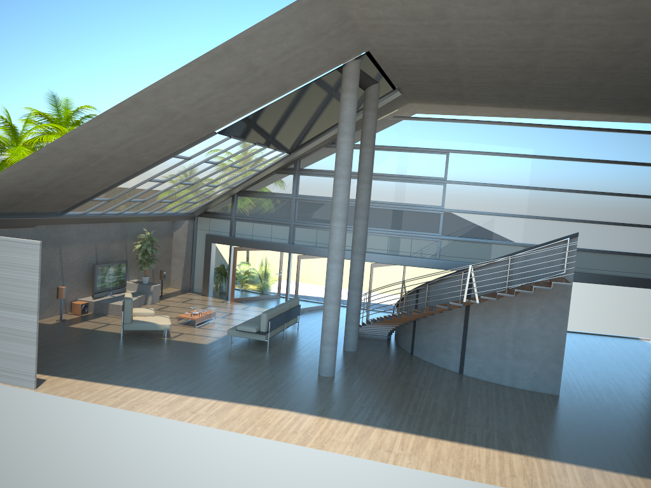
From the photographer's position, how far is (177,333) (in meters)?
15.1

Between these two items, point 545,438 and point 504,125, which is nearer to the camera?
point 545,438

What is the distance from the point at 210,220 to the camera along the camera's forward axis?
2081cm

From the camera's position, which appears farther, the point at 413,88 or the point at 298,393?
the point at 413,88

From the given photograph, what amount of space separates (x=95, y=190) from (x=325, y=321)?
6363mm

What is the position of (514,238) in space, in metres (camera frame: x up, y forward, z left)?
(0.17, 17.69, -5.93)

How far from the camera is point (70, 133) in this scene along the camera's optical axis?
32.4ft

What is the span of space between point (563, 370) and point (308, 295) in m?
8.43

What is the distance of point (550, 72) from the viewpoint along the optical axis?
1257 cm

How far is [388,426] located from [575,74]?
8678 mm

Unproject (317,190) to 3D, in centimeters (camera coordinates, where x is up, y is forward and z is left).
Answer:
(181, 1899, 27)

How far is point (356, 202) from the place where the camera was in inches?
573

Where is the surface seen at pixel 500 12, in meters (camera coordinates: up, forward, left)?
(3.70, 9.00, -2.80)

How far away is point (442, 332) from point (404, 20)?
752cm

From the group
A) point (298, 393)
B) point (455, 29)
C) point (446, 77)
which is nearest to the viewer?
point (455, 29)

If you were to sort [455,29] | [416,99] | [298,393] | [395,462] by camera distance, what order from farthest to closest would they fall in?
[416,99] > [298,393] > [455,29] > [395,462]

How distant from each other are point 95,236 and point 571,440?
14063 mm

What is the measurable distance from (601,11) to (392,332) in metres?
9.97

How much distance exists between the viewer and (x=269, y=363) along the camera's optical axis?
1314 centimetres

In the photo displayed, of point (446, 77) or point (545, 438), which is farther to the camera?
point (446, 77)

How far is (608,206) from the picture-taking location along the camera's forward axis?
56.8ft

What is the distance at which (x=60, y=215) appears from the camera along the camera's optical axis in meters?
14.1

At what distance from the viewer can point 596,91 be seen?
46.2 feet
